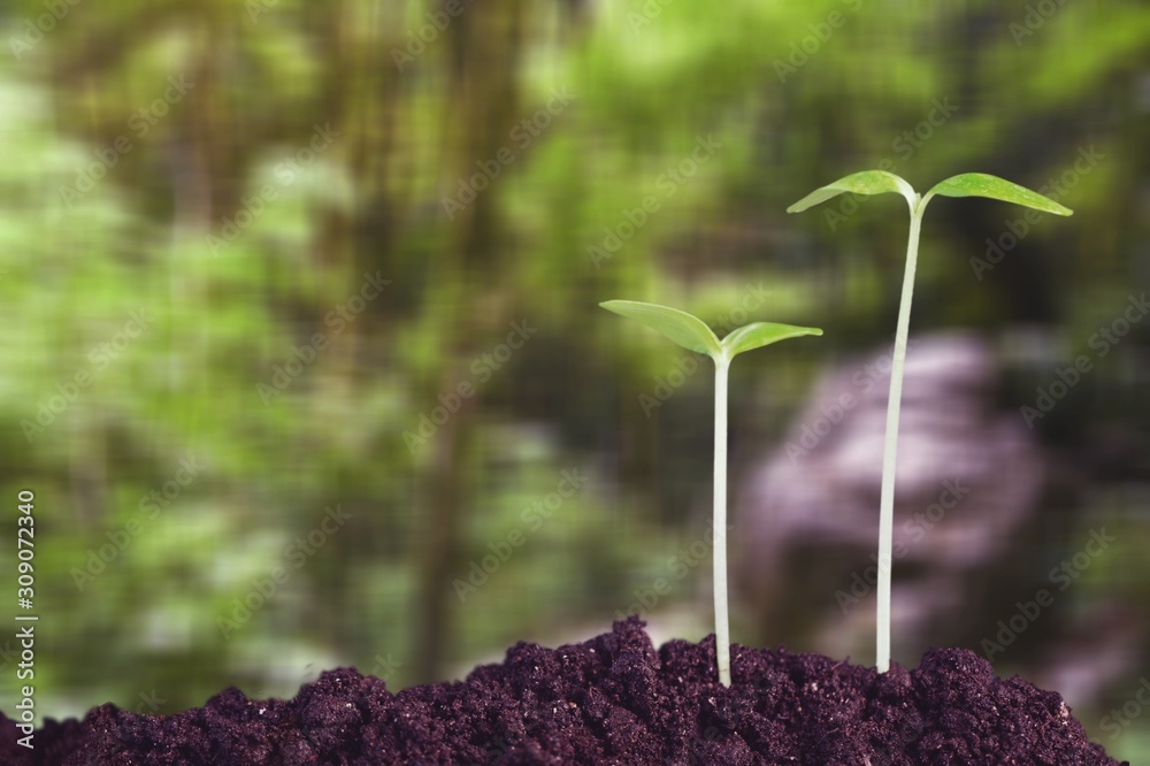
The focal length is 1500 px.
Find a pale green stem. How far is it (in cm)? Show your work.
Position in the image: (892, 450)
Edge pixels: (879, 671), (917, 201)
Span in pixels = sqrt((917 - 879)**2 + (671 - 201)**2) = 472 px
Physical span ~ 6.2 cm
Depth = focal length * physical span / span in pixels = 1500 * 6.2 / 472 = 19.7 cm
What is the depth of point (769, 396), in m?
0.287
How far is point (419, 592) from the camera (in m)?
0.290
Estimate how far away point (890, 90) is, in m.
0.281
